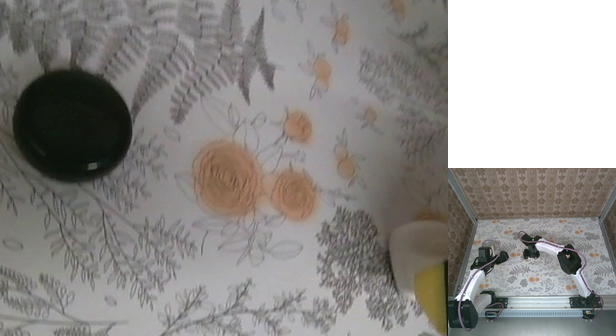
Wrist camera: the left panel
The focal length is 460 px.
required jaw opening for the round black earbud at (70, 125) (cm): 4.9
